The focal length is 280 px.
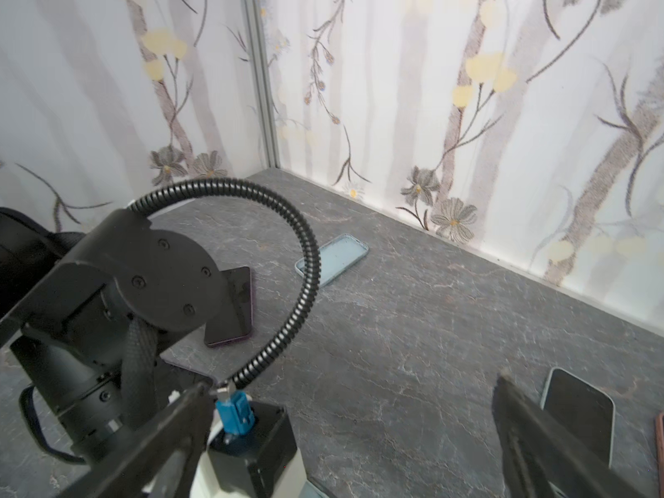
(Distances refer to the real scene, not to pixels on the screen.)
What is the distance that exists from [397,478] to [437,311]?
0.239 m

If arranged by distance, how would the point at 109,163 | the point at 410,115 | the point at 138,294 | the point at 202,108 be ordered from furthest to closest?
the point at 202,108 → the point at 109,163 → the point at 410,115 → the point at 138,294

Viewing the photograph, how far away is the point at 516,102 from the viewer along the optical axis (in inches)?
18.18

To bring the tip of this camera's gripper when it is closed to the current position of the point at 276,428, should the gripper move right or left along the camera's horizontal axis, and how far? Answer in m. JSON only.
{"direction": "left", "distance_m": 0.033}

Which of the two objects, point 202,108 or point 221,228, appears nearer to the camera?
point 221,228

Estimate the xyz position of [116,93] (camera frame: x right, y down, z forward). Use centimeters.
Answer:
(-43.6, -29.8, 59.3)

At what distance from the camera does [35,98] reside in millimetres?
518

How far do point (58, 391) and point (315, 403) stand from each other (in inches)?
10.44

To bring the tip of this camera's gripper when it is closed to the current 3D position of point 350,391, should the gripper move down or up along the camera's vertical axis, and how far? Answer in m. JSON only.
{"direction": "down", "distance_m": 0.132}

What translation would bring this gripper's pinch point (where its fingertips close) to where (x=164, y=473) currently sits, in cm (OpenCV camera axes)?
(-5.2, 1.2, -1.1)

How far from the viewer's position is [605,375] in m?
0.387

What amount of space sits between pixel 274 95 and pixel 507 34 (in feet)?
1.962

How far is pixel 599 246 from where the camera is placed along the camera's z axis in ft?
1.546

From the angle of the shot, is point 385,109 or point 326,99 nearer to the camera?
point 385,109

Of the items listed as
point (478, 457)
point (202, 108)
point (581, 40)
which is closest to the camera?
point (478, 457)

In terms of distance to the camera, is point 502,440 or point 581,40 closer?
point 502,440

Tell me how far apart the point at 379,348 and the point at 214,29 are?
76.0 cm

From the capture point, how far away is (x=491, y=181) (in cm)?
54.3

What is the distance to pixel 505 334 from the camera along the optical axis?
441mm

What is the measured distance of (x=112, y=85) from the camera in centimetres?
58.3

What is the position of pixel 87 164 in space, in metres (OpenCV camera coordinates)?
(-0.499, -0.164, 0.607)

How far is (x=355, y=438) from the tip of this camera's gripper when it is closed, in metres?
0.298

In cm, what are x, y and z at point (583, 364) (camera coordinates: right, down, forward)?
(37.4, 16.0, 40.0)

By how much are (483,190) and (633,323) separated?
0.339m

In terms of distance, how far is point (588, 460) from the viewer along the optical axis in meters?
0.060

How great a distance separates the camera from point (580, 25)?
14.62 inches

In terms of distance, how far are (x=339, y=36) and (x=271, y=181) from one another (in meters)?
0.389
